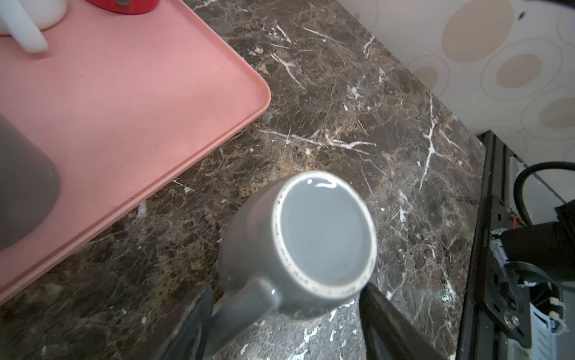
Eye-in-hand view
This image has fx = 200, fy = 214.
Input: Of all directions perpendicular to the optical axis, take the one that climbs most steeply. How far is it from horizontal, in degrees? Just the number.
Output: 34
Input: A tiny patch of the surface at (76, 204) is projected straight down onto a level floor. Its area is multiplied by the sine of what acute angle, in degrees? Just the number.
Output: 90
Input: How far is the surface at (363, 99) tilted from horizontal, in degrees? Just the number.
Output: 0
